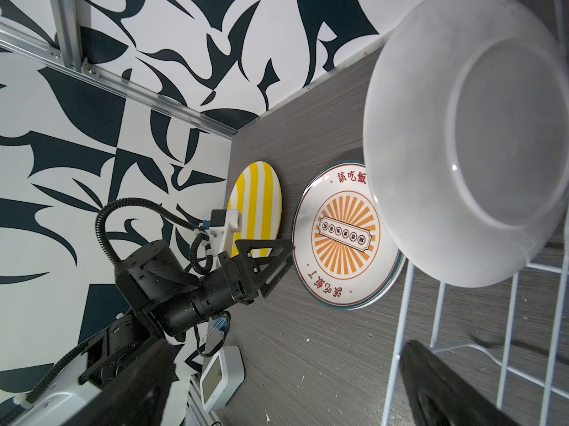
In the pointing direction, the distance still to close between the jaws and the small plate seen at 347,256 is 23.1cm.
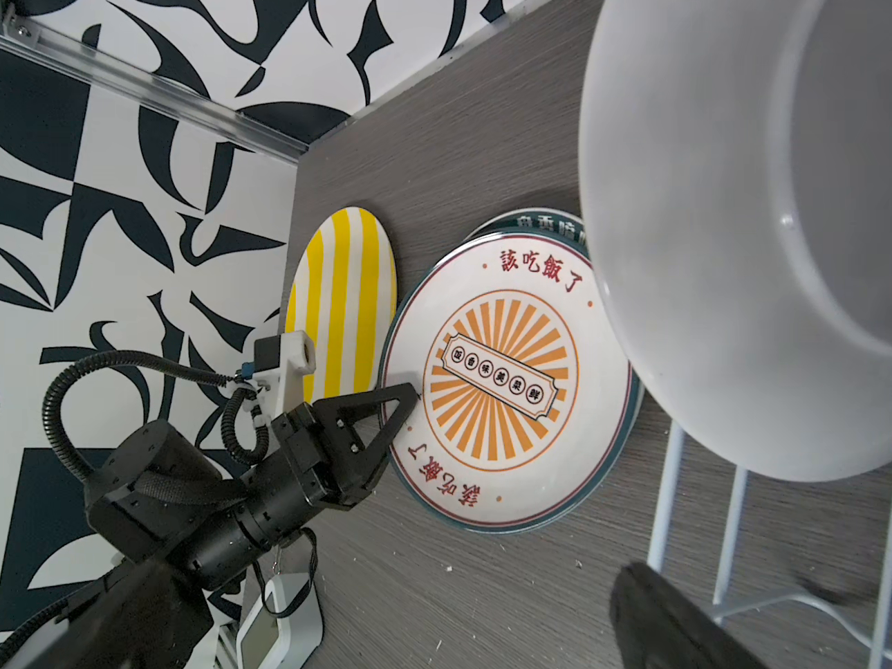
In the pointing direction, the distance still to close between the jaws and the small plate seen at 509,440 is 19.9cm.
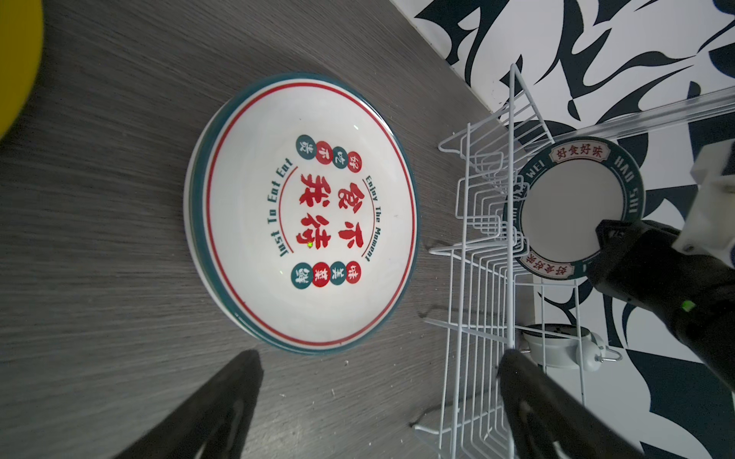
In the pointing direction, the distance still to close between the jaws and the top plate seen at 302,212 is 12.5cm.
